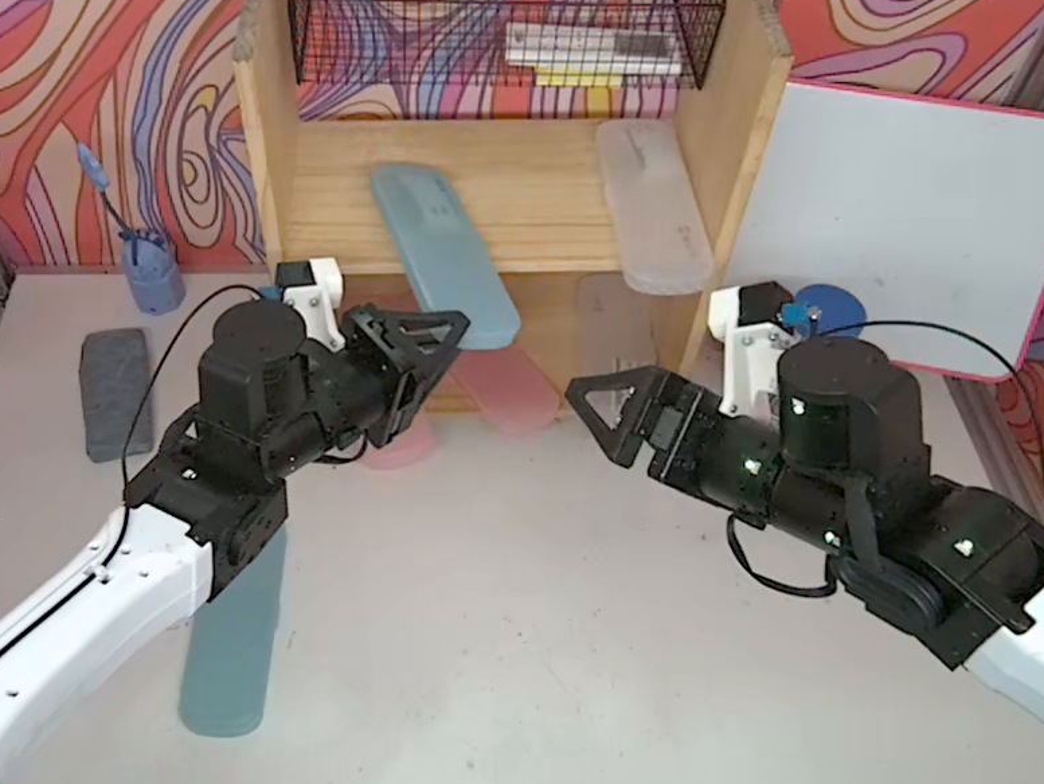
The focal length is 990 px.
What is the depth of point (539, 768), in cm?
85.2
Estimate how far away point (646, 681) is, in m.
0.90
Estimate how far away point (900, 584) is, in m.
0.50
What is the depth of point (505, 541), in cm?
99.6
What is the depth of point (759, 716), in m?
0.88
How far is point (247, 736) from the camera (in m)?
0.88
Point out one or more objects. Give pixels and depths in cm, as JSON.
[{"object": "grey felt eraser", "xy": [114, 361], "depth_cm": 110.5}, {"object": "silver box in basket", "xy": [559, 51], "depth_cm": 83.3}, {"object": "blue pen cup", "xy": [155, 261], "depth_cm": 112.7}]
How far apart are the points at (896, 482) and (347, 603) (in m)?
0.57
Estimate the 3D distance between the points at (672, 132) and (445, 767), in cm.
61.5
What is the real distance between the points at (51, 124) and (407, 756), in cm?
77.0
